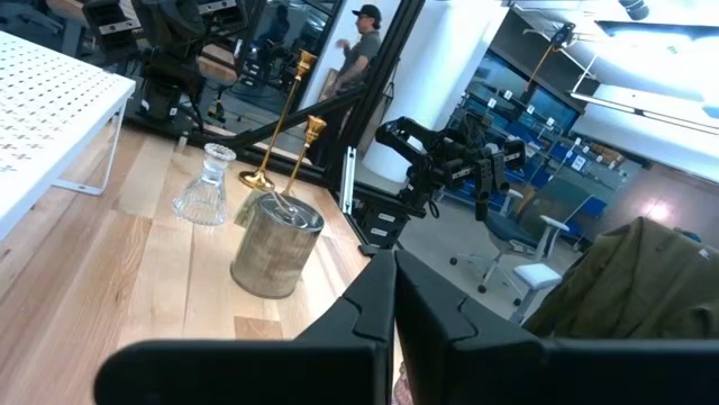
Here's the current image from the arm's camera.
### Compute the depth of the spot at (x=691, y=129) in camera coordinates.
around 3.79 metres

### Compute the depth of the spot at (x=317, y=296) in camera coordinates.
around 0.42 metres

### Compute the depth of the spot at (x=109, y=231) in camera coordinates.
around 0.36 metres

